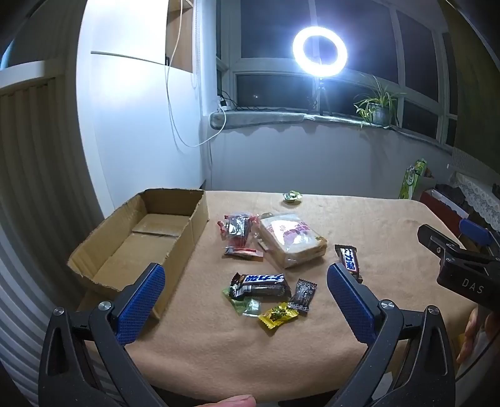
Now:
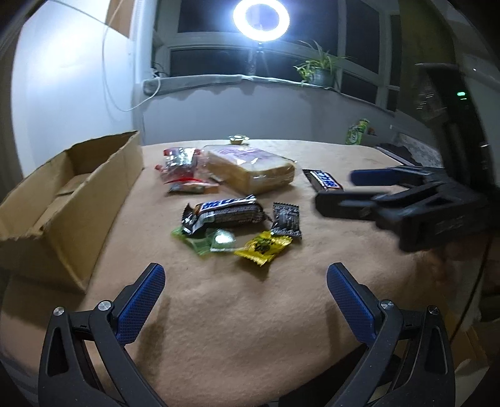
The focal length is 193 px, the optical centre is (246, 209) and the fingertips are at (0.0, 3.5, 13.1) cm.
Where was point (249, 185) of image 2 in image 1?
[284, 262]
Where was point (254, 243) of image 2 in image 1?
[271, 313]
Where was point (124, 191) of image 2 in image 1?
[191, 247]
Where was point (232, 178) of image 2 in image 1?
[274, 251]
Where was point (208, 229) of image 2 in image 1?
[245, 297]
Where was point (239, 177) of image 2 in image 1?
[279, 253]
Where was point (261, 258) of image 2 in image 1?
[272, 324]
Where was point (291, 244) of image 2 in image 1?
[298, 315]
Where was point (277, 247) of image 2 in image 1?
[286, 317]
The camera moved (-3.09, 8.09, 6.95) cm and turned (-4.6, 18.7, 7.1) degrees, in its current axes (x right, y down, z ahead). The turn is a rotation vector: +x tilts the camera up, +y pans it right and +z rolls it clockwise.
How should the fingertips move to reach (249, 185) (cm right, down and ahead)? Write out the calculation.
Match in image 1: (284, 262)
Lens distortion: small
With the camera's turn undone = (284, 262) rotated by (4.6, -18.7, -7.1) degrees = (226, 244)
Shift in y = 244 - 185 = 59 px
Pixels from centre = 244 - 209 = 35 px
Depth = (focal length · move down - pixels from centre · move ahead) / shift = (193 · 8.09 - 35 · 6.95) / 59 = (1561.37 - 243.25) / 59 = 1318.12 / 59 = 22.3 cm
Right of the camera = (x - centre x) · depth / focal length = (249 - 246) · 22.3 / 193 = 0.3 cm
Down from the camera = (y - centre y) · depth / focal length = (185 - 209) · 22.3 / 193 = -2.8 cm
Offset = (right, down, depth) - fingertips = (0.3, -2.8, 22.3) - (0.0, 3.5, 13.1) = (0.3, -6.3, 9.2) cm
Would the fingertips close on that exact spot? no
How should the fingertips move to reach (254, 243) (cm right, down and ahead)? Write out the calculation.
Match in image 1: (271, 313)
Lens distortion: too large to triangulate
Depth by eye ≈ 14.7 cm
Right of the camera = (x - centre x) · depth / focal length = (254 - 246) · 14.7 / 193 = 0.6 cm
Down from the camera = (y - centre y) · depth / focal length = (243 - 209) · 14.7 / 193 = 2.6 cm
Offset = (right, down, depth) - fingertips = (0.6, 2.6, 14.7) - (0.0, 3.5, 13.1) = (0.6, -0.9, 1.6) cm
Would the fingertips close on that exact spot? no
